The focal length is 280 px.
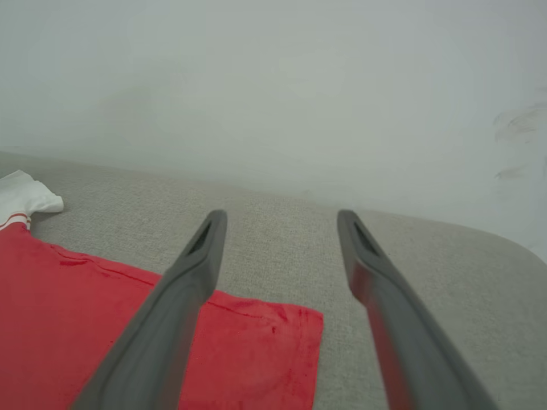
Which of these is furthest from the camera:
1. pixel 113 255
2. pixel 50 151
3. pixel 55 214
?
pixel 50 151

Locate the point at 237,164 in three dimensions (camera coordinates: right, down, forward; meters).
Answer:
(-0.073, -0.084, 0.574)

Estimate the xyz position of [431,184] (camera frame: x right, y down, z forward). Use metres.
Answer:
(0.297, -0.040, 0.514)

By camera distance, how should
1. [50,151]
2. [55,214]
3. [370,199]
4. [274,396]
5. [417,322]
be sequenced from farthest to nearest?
[50,151] > [370,199] > [55,214] > [274,396] > [417,322]

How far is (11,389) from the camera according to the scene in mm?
159

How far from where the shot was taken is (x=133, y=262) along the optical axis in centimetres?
25.0

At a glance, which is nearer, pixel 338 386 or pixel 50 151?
pixel 338 386

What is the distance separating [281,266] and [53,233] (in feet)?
0.76

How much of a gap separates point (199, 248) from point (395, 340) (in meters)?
0.06

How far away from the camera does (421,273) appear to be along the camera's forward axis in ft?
0.90

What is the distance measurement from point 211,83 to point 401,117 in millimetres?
344

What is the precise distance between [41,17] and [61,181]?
392 millimetres

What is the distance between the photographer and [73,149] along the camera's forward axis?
0.65m

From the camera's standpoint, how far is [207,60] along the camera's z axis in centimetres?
48.9

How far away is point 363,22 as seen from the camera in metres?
0.42

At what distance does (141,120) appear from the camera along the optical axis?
1.876 feet

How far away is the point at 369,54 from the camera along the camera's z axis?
1.425 ft

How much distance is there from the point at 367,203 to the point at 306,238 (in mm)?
299

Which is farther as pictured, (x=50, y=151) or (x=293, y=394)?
(x=50, y=151)

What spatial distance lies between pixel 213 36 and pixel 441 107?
0.40 metres

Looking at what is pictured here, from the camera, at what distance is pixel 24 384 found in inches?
6.39

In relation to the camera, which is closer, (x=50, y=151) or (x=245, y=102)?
(x=245, y=102)

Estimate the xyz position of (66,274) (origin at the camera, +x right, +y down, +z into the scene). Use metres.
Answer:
(-0.174, 0.059, 0.232)
